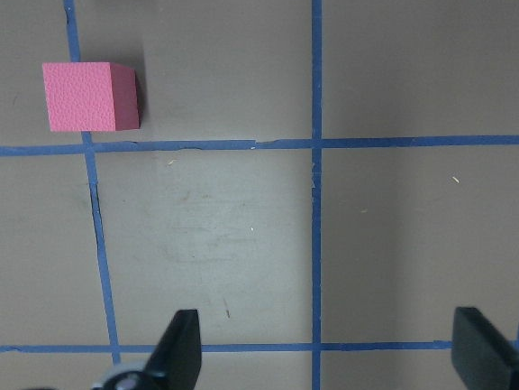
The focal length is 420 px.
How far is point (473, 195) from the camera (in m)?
0.451
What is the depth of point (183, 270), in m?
0.476
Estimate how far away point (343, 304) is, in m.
0.485
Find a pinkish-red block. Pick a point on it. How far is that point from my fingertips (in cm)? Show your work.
Where the fingertips would meet: pixel (326, 315), depth: about 15.9 cm
Pinkish-red block: pixel (91, 96), depth: about 37.0 cm
Ahead = object depth - fingertip depth = 37.0 - 15.9 = 21.1 cm
Right of the fingertips: about -19.1 cm
Down from the fingertips: about -14.1 cm
Total distance = sqrt(ahead^2 + right^2 + down^2) = sqrt(21.1^2 + (-19.1)^2 + (-14.1)^2) = 31.8 cm
